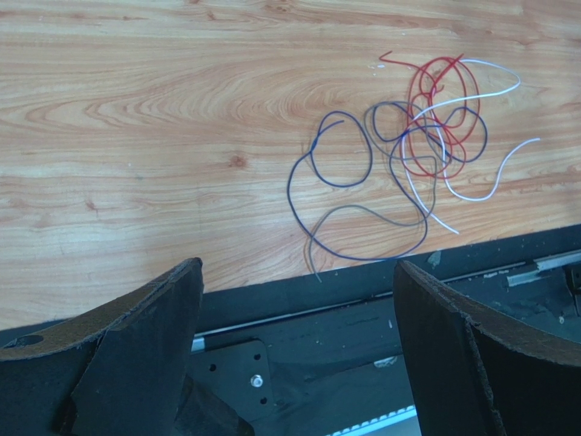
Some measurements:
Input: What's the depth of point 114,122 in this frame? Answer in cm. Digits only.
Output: 34.0
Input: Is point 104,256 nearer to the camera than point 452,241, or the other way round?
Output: point 104,256
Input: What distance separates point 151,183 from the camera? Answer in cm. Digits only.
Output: 34.6
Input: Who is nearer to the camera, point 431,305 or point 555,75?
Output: point 431,305
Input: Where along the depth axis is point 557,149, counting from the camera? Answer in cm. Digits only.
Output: 51.6
